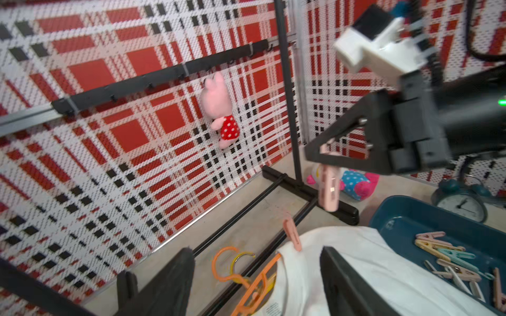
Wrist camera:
### how far up or down should you move the gripper, in its own frame, to line up on the white t-shirt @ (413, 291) in cm? Roughly is fine. Answer in a sentence.
In the gripper frame, the vertical correction needed to align with the white t-shirt is 17 cm down.

### How far forward is the white t-shirt, measured from the fingertips along where the gripper points in cm? Roughly is fine. Answer in a sentence.
Along the tool axis, the white t-shirt sits beyond the tool tip by 7 cm.

### how much to nudge the hand left or right for the white t-shirt
In cm, please. Roughly is fine. Answer in a sentence.
Measured left/right from the fingertips, the white t-shirt sits 21 cm to the right.

### does the tool need to go right to center on the pink clothespin @ (288, 224)
(yes/no)
yes

### Still short of the pink clothespin @ (288, 224) after the jaws advance 28 cm straight ahead? (yes/no)
no

